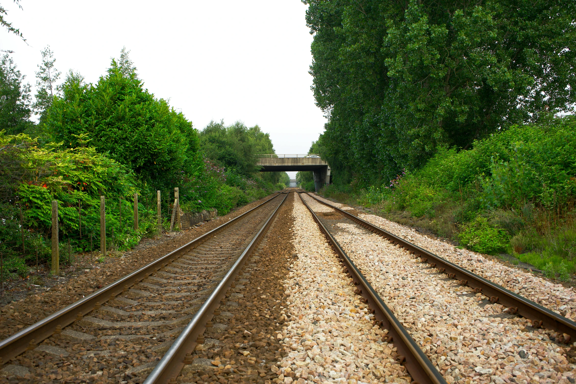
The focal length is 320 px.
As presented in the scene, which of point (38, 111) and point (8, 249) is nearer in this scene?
point (8, 249)

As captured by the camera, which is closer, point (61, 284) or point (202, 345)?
point (202, 345)

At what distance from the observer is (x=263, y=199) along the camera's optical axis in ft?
110

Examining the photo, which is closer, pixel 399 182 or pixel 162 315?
pixel 162 315

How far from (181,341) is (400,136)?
17.3 m

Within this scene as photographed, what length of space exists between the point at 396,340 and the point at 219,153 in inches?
1227

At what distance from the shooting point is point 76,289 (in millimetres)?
4996

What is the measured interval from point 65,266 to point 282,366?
5.35 meters

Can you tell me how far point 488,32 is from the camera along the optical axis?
14523 millimetres

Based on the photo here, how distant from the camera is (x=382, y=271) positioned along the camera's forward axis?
5871 mm

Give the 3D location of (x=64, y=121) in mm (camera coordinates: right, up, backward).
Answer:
(-6855, 2154, -9773)

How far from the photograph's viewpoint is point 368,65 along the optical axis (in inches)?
750

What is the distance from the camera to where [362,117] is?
75.9 feet

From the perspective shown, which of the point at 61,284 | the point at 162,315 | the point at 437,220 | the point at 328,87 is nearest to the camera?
the point at 162,315

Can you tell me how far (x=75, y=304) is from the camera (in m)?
3.96

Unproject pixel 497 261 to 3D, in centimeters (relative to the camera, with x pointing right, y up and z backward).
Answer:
(419, -139, -637)

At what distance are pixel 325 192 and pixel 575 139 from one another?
3429 centimetres

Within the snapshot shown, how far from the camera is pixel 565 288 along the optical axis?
15.1 feet

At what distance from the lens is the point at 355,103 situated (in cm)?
2272

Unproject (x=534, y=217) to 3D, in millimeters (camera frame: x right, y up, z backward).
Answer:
(5566, -569, -7195)

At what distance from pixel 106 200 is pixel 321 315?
691 cm

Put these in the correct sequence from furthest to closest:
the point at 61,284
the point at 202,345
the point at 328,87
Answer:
the point at 328,87 → the point at 61,284 → the point at 202,345

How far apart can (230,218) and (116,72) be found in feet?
24.9
